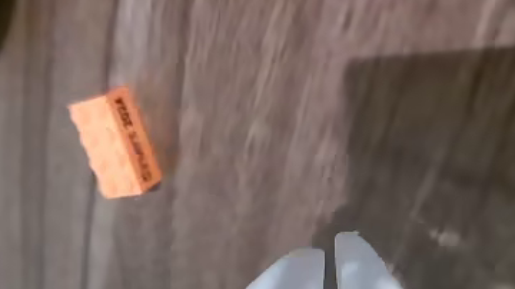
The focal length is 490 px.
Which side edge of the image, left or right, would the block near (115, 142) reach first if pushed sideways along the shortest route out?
left
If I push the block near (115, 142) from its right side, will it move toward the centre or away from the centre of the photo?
away from the centre
